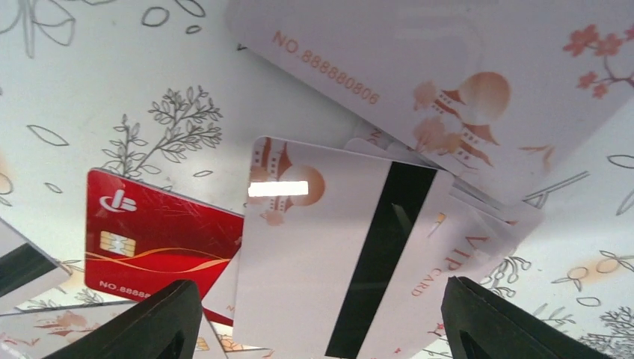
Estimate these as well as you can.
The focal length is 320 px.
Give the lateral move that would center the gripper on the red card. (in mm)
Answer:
53 left
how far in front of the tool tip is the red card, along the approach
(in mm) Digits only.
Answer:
13
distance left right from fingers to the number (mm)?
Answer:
3 right
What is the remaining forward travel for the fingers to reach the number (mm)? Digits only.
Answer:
7
